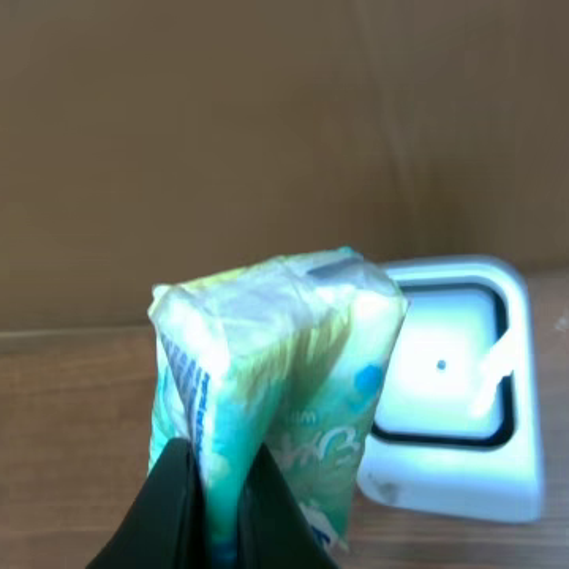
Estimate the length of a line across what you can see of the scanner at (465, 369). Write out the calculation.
Real size: about 14.0 cm
Edge pixels: (447, 513), (479, 258)
Size in pixels = sqrt((479 - 447)^2 + (513 - 258)^2) = 257 px
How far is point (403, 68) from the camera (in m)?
0.221
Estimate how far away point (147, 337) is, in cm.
46.7
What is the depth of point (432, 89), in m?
0.229
